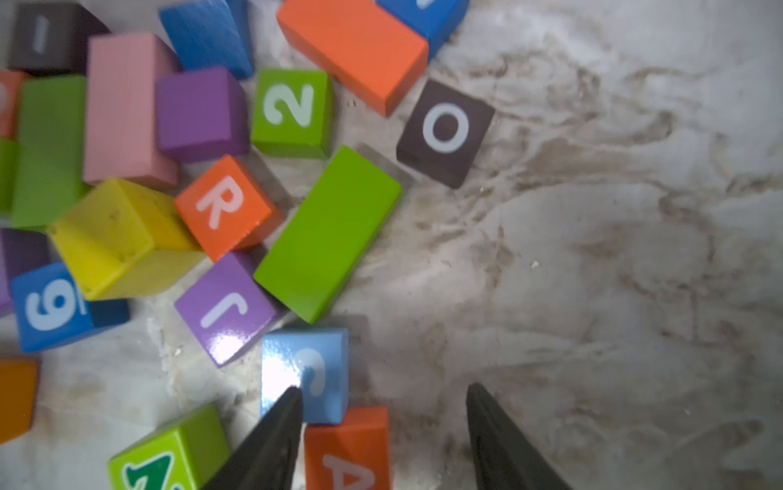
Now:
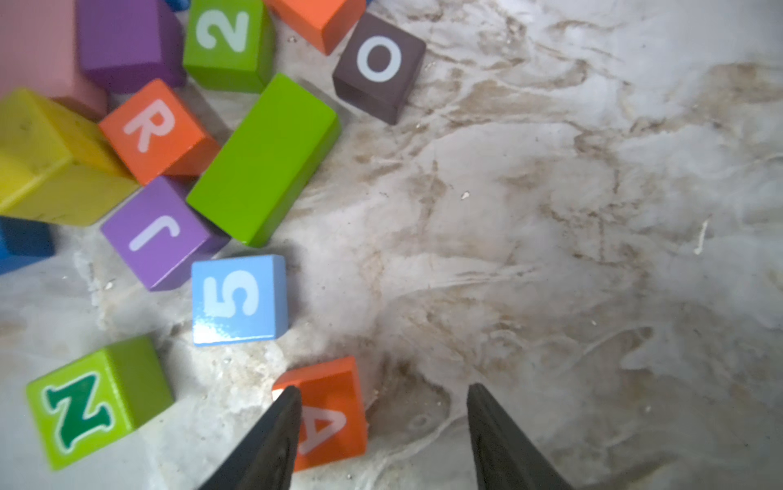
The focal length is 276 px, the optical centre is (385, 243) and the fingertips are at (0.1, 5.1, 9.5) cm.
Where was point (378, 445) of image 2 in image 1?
out of view
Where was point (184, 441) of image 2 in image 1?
out of view
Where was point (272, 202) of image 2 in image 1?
[336, 279]
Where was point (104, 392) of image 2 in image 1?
[178, 474]
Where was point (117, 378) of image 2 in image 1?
[189, 459]
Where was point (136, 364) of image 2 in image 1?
[205, 440]
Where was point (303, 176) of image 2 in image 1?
[365, 248]
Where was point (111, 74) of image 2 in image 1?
[184, 149]
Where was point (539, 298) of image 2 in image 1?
[621, 381]
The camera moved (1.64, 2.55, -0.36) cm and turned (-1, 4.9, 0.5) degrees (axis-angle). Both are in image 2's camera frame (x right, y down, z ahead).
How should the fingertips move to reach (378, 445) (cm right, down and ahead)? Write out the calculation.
In image 1: out of view, so can't triangulate
Depth ~ 11.2 cm
Right of the camera ~ -0.3 cm
Down from the camera ~ 7.6 cm
Offset = (right, down, depth) - fingertips = (-0.3, 7.6, 11.2) - (0.1, 5.1, 9.5) = (-0.4, 2.5, 1.7) cm
If I closed now, would that point be between the fingertips? no
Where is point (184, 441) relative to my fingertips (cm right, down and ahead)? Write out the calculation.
In image 1: out of view, so can't triangulate
Depth ~ 10.9 cm
Right of the camera ~ -8.0 cm
Down from the camera ~ 7.3 cm
Offset = (right, down, depth) - fingertips = (-8.0, 7.3, 10.9) - (0.1, 5.1, 9.5) = (-8.1, 2.2, 1.4) cm
If I closed now, would that point be between the fingertips? no
